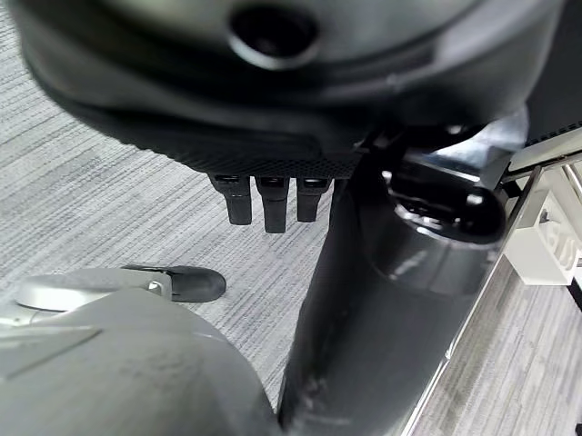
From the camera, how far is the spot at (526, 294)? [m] 1.079 metres
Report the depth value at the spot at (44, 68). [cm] 5.1 centimetres
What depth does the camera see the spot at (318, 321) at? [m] 0.073 metres
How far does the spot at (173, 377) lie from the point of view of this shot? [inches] 4.6 inches
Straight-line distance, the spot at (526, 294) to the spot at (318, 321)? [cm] 134.1 centimetres
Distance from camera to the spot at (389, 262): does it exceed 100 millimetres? no
